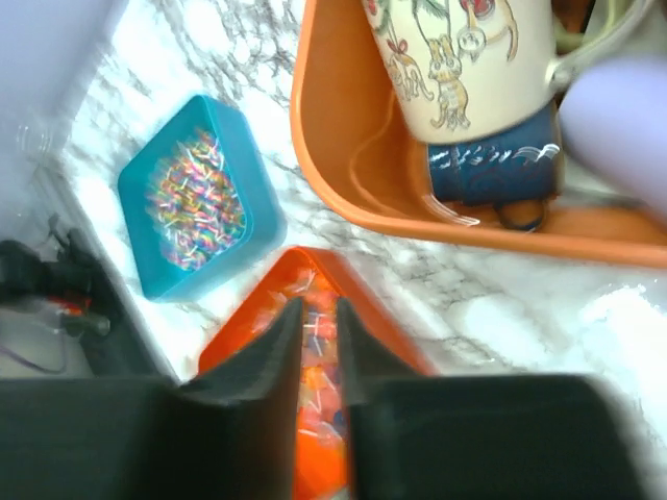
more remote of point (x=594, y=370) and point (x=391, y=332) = point (x=391, y=332)
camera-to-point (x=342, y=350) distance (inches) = 3.9
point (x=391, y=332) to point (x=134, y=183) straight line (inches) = 15.2
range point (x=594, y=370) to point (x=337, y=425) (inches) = 8.9
